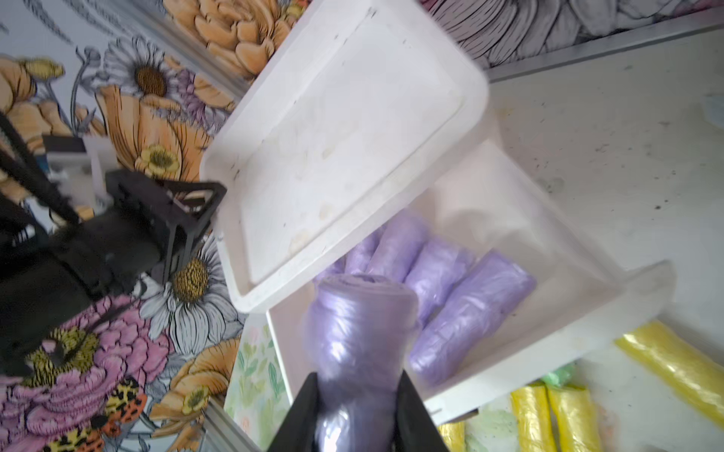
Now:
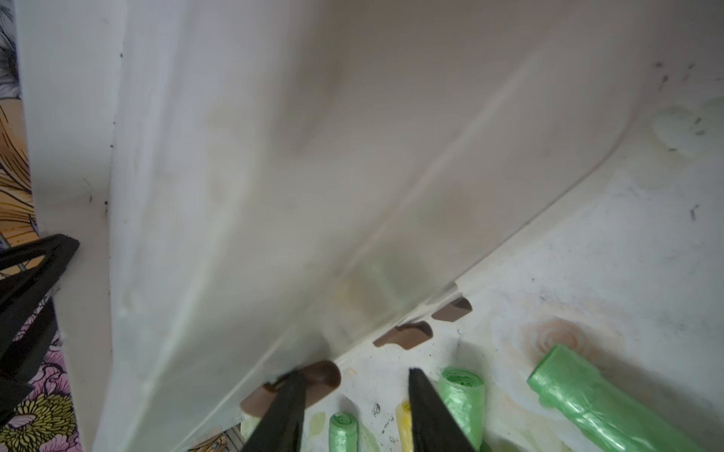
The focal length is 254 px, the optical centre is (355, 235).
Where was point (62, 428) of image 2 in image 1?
[76, 362]
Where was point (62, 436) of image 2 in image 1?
[74, 370]
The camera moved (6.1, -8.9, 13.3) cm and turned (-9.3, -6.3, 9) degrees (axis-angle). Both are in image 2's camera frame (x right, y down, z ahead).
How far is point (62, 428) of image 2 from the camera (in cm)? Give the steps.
In image 1: (76, 362)
Lens distortion: small, but non-square pixels can throw off triangulation
Depth by eye ≈ 41.7 cm
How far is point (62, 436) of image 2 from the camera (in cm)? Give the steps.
In image 1: (74, 370)
Lens distortion: small, but non-square pixels can throw off triangulation
Depth by eye ≈ 41.7 cm
